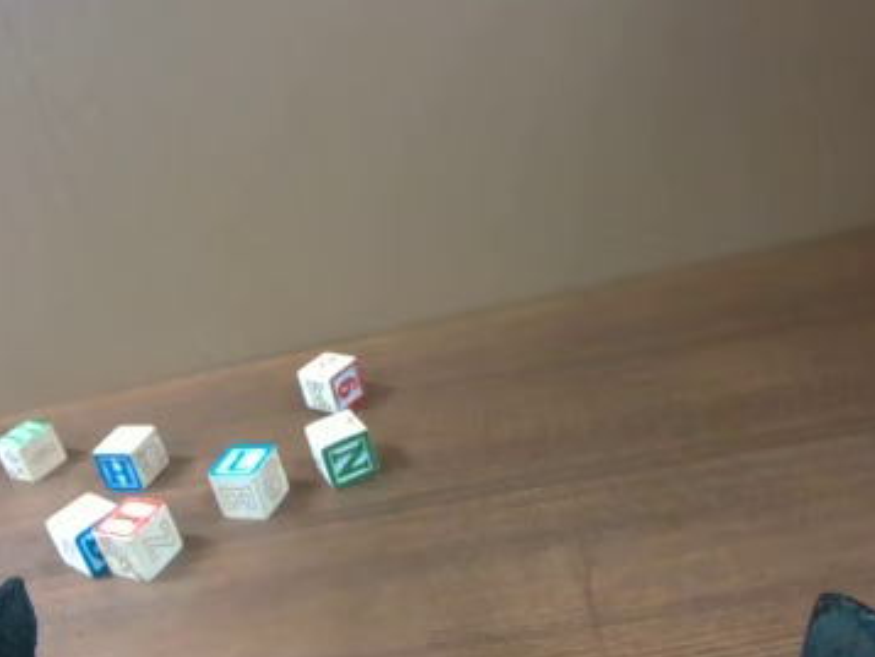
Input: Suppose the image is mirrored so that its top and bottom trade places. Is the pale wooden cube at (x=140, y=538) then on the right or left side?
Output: Left
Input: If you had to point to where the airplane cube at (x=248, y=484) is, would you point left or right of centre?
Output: Left
